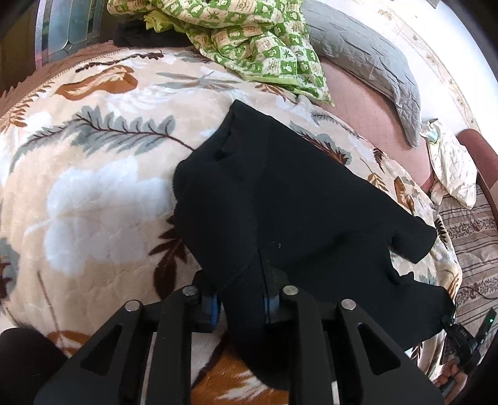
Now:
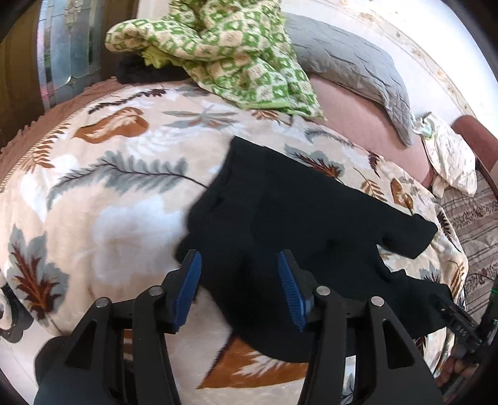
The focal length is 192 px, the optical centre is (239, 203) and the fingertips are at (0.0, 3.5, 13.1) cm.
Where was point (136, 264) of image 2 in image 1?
[93, 246]
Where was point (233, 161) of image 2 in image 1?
[232, 125]
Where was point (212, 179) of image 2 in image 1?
[204, 143]
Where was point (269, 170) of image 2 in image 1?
[273, 142]
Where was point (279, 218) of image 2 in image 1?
[284, 198]
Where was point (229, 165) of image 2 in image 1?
[227, 128]
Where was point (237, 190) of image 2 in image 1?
[234, 157]
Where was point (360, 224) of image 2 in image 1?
[371, 218]
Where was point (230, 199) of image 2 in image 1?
[224, 167]
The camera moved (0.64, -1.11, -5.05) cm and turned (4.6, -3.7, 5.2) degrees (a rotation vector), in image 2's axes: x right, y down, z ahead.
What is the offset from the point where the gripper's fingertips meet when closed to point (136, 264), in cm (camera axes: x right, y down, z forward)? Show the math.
Same point in image 1: (93, 246)
Lens distortion: too large to triangulate
Depth ≈ 15.2 cm
Right of the camera ≈ -9.4 cm
Down from the camera ≈ 5.6 cm
From the fingertips = (right, down, depth) − fingertips = (-9.4, 5.6, 15.2) − (0.0, 3.5, 13.1) = (-9.4, 2.1, 2.1) cm
Between the fingers? no
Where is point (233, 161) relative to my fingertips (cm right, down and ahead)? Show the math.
Same point in image 1: (232, 125)
Lens distortion: too large to triangulate
Depth ≈ 25.3 cm
Right of the camera = (x − centre x) × depth / focal length = (233 − 239) × 25.3 / 192 = -0.8 cm
Down from the camera = (y − centre y) × depth / focal length = (161 − 203) × 25.3 / 192 = -5.5 cm
From the fingertips = (right, down, depth) − fingertips = (-0.8, -5.5, 25.3) − (0.0, 3.5, 13.1) = (-0.8, -9.0, 12.2) cm
Between the fingers? no
